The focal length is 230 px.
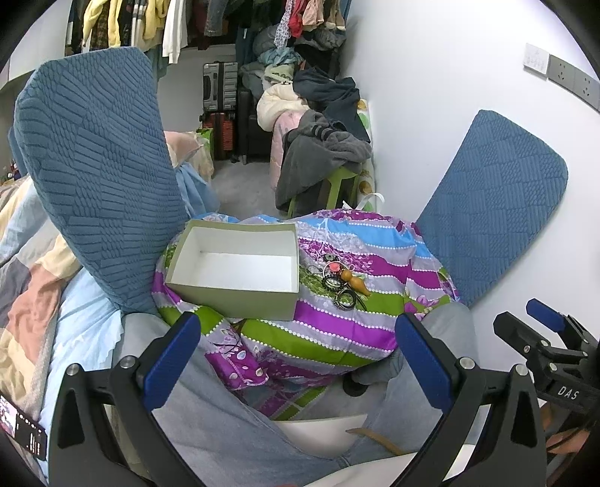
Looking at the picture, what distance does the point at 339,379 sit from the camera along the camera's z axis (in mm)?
738

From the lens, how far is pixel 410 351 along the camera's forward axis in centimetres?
9.1

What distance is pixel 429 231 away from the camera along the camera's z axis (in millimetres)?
655

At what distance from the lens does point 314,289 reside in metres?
0.518

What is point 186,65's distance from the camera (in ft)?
4.711

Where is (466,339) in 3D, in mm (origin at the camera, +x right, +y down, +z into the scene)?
(308, 169, 311)

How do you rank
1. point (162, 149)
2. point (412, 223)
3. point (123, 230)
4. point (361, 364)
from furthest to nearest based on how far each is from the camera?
point (412, 223)
point (361, 364)
point (162, 149)
point (123, 230)

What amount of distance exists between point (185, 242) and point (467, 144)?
78.8 centimetres

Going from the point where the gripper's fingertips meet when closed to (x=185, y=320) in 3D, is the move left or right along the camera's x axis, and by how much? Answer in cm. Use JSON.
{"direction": "left", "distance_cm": 5.2}

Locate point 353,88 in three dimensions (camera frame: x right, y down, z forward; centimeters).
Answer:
(32.1, -91.1, 106.9)

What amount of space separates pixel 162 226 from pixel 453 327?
62.8cm

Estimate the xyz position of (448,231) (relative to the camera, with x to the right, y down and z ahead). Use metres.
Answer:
(0.448, -0.047, 0.580)

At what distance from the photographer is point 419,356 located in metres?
0.082

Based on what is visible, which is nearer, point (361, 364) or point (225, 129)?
point (361, 364)

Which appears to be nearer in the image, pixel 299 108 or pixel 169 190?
pixel 169 190

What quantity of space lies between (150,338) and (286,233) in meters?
0.351

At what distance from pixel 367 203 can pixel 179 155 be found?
2.751 feet

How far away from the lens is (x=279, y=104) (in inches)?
46.40

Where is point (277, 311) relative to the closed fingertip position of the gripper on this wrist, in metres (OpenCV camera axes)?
(-0.037, 0.086, 0.292)

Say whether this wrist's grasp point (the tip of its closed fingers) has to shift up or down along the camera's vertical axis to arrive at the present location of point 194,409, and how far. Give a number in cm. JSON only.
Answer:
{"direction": "down", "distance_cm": 15.2}

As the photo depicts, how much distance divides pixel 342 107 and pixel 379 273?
3.105 ft

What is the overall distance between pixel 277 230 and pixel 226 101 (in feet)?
4.748

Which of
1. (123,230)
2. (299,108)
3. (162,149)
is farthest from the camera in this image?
(299,108)

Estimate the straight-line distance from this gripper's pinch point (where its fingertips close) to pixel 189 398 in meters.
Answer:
0.209

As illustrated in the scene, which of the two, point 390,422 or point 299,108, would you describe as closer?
point 390,422

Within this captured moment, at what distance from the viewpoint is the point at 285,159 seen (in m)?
1.087

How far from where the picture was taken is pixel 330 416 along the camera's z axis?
25.14 inches
